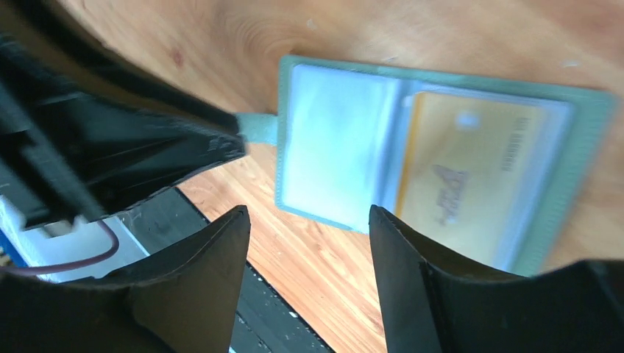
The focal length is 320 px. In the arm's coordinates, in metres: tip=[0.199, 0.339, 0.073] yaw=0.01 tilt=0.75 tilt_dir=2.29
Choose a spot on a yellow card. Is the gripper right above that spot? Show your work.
Yellow card: pixel (470, 169)
Where the gripper would land: (351, 179)
Error right in the picture ≈ 0.063 m
Error up in the picture ≈ 0.017 m
Picture right, in the arm's axes = (cos(yaw), sin(yaw)) = (cos(0.01), sin(0.01)) = (1.000, 0.010)
Picture up, in the arm's axes = (-sin(yaw), cos(yaw)) = (-0.010, 1.000)
Move = error right × picture right + error up × picture up = 0.063 × (1.000, 0.010) + 0.017 × (-0.010, 1.000) = (0.063, 0.018) m
New position = tip + move = (0.199, 0.339) + (0.063, 0.018) = (0.262, 0.357) m
Distance to move = √(0.063² + 0.018²) = 0.066 m
Lined up (within 0.02 m)? 0.066 ≥ 0.02, so no
